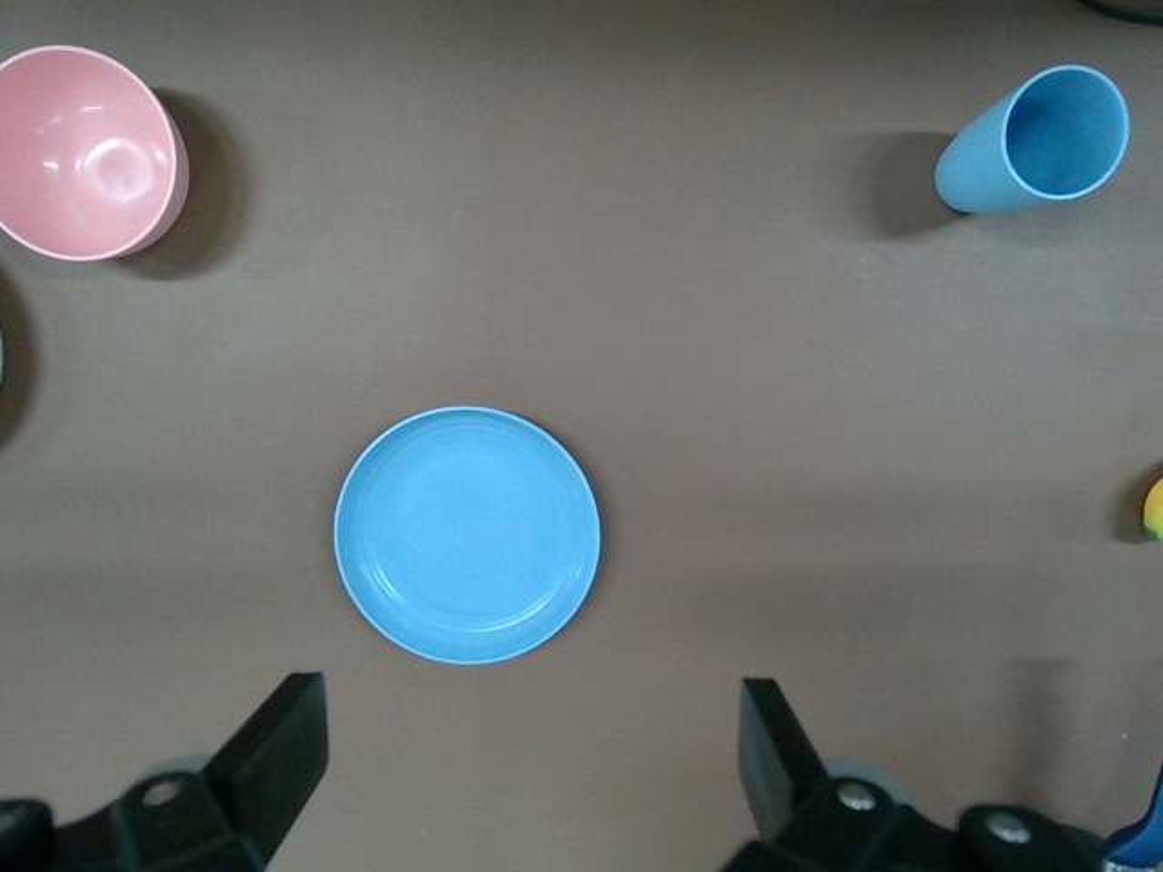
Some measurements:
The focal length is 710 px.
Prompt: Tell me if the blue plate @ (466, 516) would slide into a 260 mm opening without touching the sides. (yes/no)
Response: Yes

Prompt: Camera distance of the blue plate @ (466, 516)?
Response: ~542 mm

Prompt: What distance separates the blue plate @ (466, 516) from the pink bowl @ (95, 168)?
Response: ~367 mm

